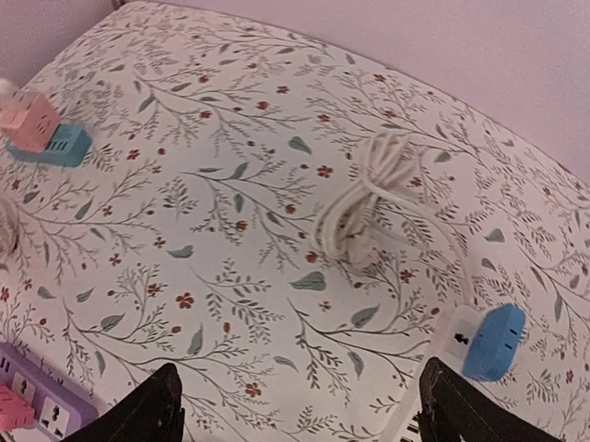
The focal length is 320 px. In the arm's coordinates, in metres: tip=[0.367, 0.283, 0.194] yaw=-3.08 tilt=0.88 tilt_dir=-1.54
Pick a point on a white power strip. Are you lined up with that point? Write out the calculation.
White power strip: pixel (457, 324)
Where the gripper would land if lowered straight down: (292, 368)
Offset right in the picture ≈ 0.150 m
Offset up in the picture ≈ 0.026 m
Picture right, in the arm's axes = (cos(yaw), sin(yaw)) = (cos(-3.08), sin(-3.08)) = (-0.998, -0.062)
Picture up, in the arm's axes = (-sin(yaw), cos(yaw)) = (0.062, -0.998)
Move = offset right * picture right + offset up * picture up = 0.150 * (-0.998, -0.062) + 0.026 * (0.062, -0.998) = (-0.148, -0.035) m
Goal = tip + move = (0.367, 0.283) + (-0.148, -0.035) = (0.219, 0.248) m
Distance to move = sqrt((-0.148)^2 + (-0.035)^2) = 0.152 m
Lined up (within 0.02 m)? 0.152 >= 0.02, so no
